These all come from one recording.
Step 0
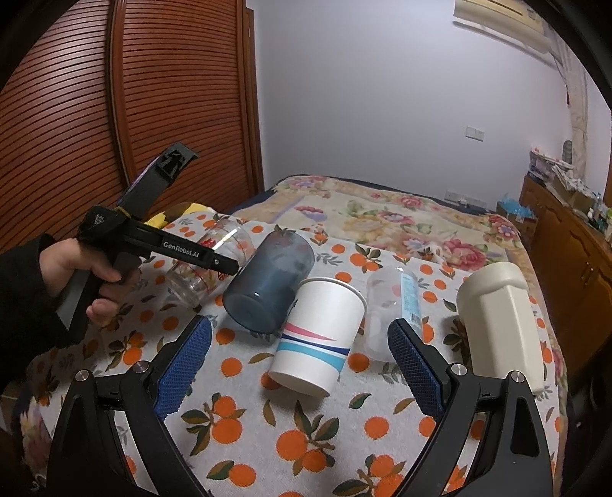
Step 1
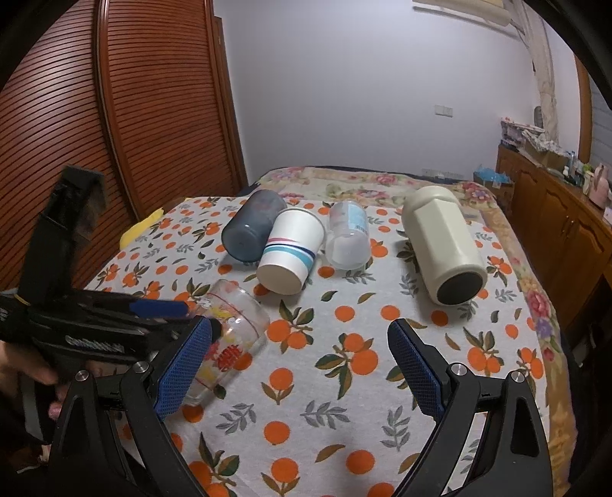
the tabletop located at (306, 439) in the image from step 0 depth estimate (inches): 5.7
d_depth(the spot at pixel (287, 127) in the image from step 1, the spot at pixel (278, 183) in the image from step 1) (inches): 30.5
